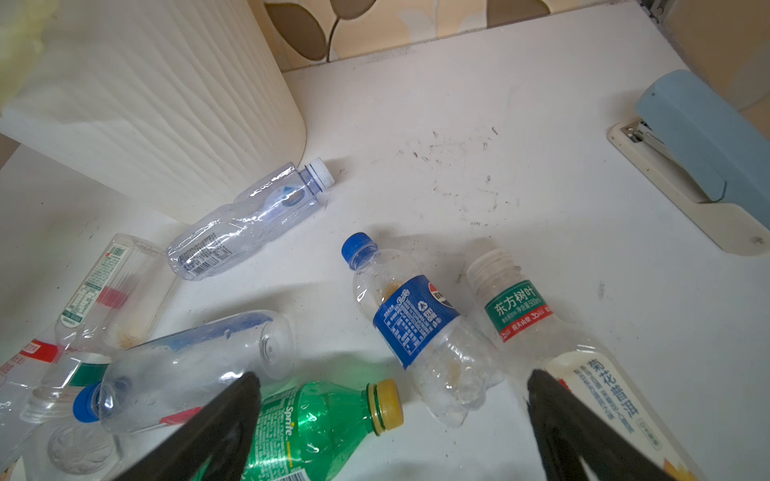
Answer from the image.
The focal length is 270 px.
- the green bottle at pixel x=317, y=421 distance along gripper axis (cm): 5
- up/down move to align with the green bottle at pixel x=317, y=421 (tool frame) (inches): 4 down
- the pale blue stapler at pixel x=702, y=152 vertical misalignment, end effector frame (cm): 5 up
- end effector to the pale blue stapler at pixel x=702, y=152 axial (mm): 160
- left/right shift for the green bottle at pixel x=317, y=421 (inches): 2 left
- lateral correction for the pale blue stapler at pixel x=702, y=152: right
